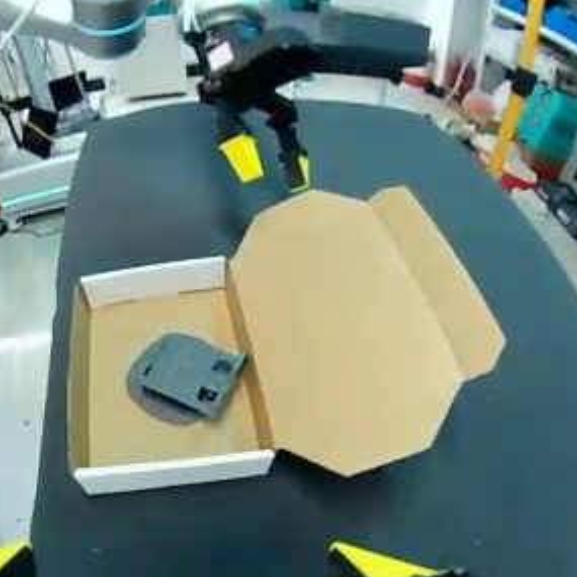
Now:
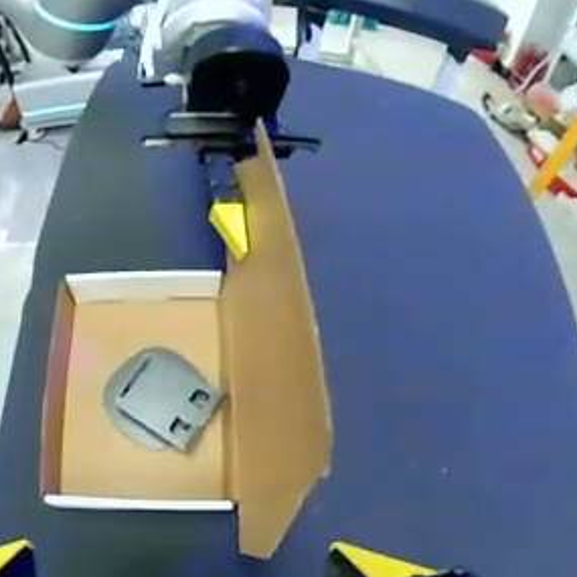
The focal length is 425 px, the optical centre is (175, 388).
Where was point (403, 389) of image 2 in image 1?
hidden
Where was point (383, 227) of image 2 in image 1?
hidden
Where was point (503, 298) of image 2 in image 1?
[489, 253]
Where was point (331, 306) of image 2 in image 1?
hidden
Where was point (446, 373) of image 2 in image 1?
hidden
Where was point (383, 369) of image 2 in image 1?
hidden
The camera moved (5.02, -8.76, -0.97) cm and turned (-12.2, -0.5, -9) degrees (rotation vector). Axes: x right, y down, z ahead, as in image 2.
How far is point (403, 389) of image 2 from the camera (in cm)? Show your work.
Match in image 1: hidden, so can't triangulate
Depth by eye ≈ 36.2 cm
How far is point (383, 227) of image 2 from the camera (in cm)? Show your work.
Match in image 1: hidden, so can't triangulate
Depth by eye ≈ 42.3 cm
